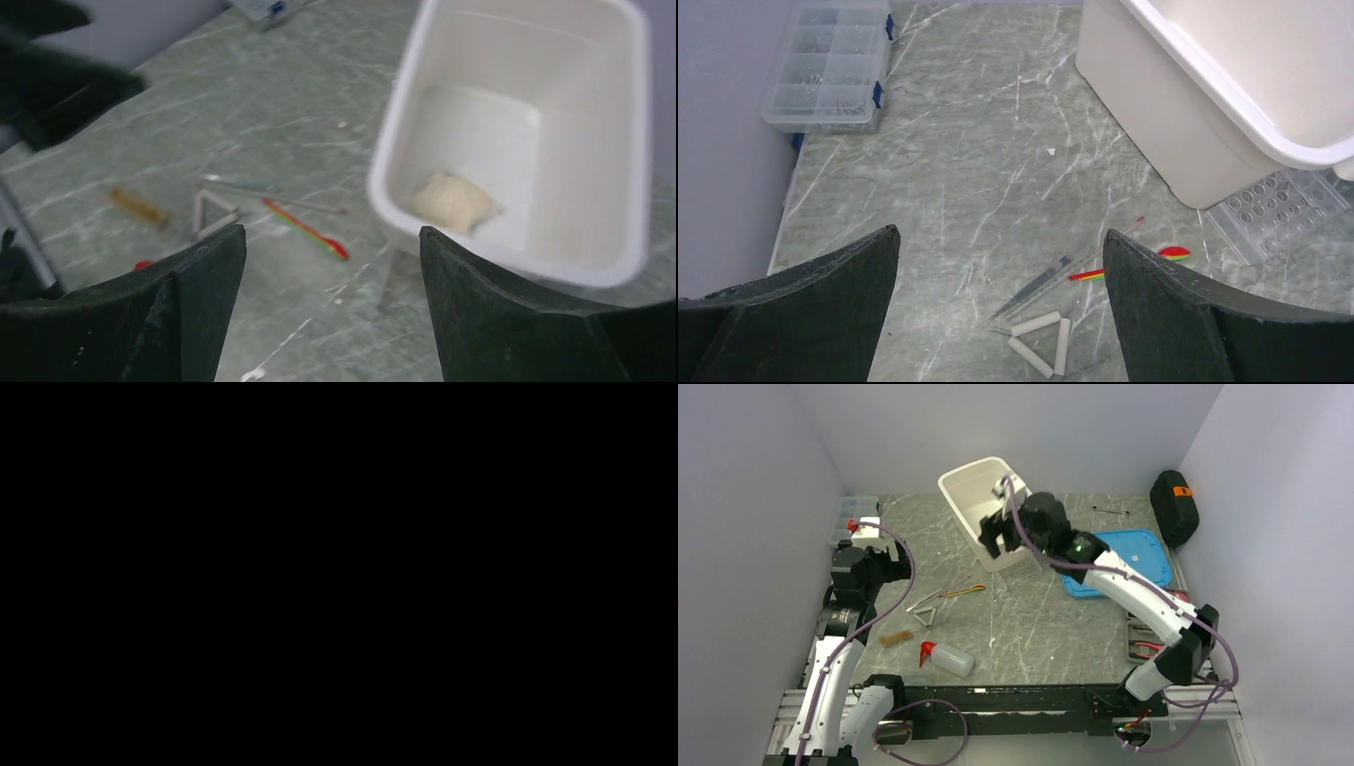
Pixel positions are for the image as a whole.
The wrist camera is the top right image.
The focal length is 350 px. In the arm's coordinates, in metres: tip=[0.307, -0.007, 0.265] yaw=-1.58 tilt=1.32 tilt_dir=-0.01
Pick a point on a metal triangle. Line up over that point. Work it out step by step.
Metal triangle: pixel (1043, 344)
Where the gripper would land: (1004, 305)
Error right in the picture: about 0.042 m
Error up in the picture: about -0.039 m
Picture right, in the arm's axes = (cos(yaw), sin(yaw)) = (cos(-1.58), sin(-1.58)) = (-0.009, -1.000)
Picture up, in the arm's axes = (-sin(yaw), cos(yaw)) = (1.000, -0.009)
Move = error right * picture right + error up * picture up = 0.042 * (-0.009, -1.000) + (-0.039) * (1.000, -0.009) = (-0.039, -0.042) m
Goal = tip + move = (0.307, -0.007) + (-0.039, -0.042) = (0.268, -0.049) m
Distance to move = sqrt((-0.039)^2 + (-0.042)^2) = 0.057 m
Lined up already (within 0.02 m)? 0.057 >= 0.02, so no
